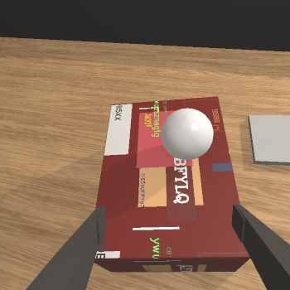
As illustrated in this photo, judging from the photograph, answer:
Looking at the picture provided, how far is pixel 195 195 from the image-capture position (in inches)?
9.97

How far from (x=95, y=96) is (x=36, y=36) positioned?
0.532 meters

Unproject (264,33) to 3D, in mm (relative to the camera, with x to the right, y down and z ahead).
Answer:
(311, -292, 623)

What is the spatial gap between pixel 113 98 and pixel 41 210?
241mm

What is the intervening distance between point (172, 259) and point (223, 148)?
135mm

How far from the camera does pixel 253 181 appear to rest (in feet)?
1.131

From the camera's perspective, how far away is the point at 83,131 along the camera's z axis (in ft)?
1.468

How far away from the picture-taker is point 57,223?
35.2 cm

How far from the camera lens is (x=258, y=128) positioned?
385 mm

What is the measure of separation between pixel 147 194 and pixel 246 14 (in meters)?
0.567

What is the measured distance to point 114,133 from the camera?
318 millimetres

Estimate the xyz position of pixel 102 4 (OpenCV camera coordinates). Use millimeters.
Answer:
(-118, -397, 688)

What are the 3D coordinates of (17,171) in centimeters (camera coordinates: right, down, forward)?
(-21.5, 4.4, 41.7)

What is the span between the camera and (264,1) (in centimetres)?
56.4

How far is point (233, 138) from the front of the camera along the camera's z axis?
39.2 centimetres

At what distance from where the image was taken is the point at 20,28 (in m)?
0.847
